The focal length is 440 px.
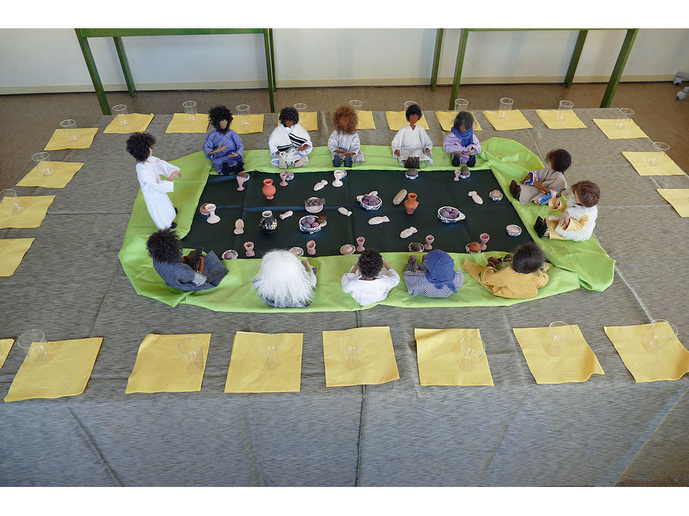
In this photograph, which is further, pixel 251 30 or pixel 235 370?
pixel 251 30

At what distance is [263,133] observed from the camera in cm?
414

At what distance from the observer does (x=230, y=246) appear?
3.02 metres

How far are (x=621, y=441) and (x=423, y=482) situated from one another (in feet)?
3.66

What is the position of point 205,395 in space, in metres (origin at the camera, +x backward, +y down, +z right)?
(-2.14, 0.66, -0.67)

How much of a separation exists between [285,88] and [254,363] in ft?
17.8

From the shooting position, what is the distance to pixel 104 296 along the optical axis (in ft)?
8.68

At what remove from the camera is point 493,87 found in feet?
22.1

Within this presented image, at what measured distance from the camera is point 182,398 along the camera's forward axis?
213 cm

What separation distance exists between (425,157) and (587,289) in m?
1.67

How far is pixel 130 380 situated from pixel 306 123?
2.89 m

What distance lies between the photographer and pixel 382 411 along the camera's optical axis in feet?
7.25

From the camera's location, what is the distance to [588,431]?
2379 millimetres

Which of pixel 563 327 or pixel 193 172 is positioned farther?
pixel 193 172

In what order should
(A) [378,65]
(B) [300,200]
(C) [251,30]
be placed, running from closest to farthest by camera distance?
(B) [300,200]
(C) [251,30]
(A) [378,65]

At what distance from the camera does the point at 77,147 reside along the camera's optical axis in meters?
3.91

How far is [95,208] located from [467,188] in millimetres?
2839

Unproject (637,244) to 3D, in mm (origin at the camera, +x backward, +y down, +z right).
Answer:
(-2988, -90, 1970)

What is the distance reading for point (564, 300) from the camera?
8.63ft

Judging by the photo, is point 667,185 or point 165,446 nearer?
point 165,446

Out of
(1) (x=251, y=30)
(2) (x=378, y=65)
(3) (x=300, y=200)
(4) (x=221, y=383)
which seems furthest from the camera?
(2) (x=378, y=65)

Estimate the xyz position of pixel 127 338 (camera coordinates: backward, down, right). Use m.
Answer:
(-2.40, 0.44, -1.17)

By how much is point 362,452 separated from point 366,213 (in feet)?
5.41
